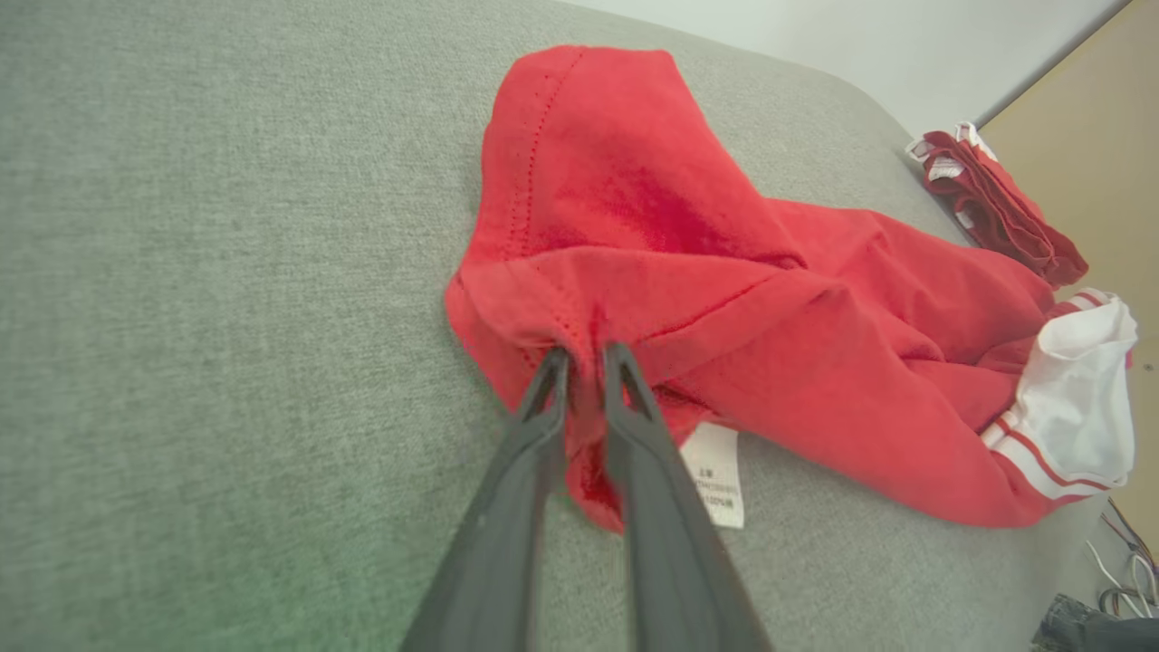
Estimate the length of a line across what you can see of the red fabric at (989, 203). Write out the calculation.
Physical span ≈ 16.1 cm
Opposite edges: (925, 134), (1064, 284)
Apparent span = √((1064 − 925)² + (284 − 134)²) = 205 px
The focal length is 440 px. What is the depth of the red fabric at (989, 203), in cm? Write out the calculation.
Depth = focal length × physical span / apparent span = 440 × 16.1 / 205 = 34.6 cm
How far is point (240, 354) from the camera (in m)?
0.104
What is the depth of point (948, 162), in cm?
35.6
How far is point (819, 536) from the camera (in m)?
0.154
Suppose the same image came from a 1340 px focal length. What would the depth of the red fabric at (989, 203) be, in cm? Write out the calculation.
Depth = focal length × physical span / apparent span = 1340 × 16.1 / 205 = 105.2 cm
